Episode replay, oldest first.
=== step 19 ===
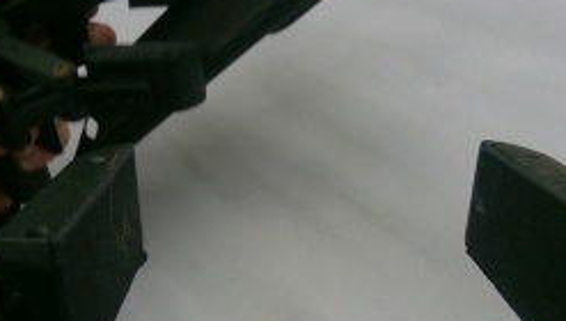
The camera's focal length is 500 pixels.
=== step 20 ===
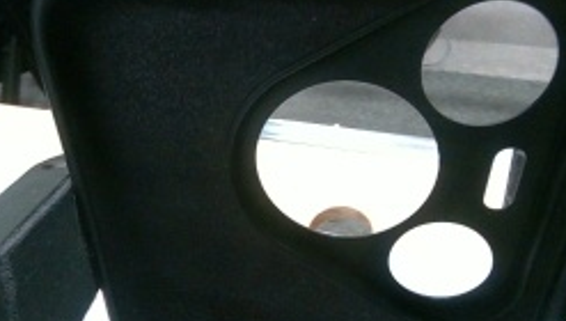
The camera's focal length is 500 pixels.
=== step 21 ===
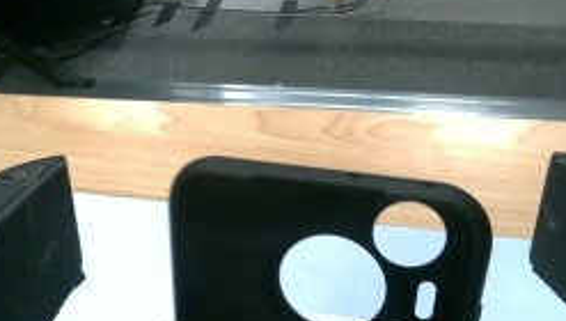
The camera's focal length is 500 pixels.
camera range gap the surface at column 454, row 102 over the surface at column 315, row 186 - 107.5 cm.
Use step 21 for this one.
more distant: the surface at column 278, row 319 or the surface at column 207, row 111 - The surface at column 207, row 111.
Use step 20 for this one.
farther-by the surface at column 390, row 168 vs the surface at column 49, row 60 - 34.0 cm.
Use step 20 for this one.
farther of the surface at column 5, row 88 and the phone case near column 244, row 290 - The surface at column 5, row 88.
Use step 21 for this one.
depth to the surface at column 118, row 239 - 28.1 cm.
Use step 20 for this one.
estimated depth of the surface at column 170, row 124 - 7.4 cm.
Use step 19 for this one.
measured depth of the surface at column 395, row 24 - 31.4 cm.
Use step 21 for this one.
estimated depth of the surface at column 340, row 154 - 32.2 cm.
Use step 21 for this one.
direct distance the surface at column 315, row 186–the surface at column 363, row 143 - 21.8 cm.
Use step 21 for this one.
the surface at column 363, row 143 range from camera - 32.6 cm.
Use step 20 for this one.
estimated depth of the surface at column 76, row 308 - 8.4 cm.
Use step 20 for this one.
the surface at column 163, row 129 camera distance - 7.4 cm.
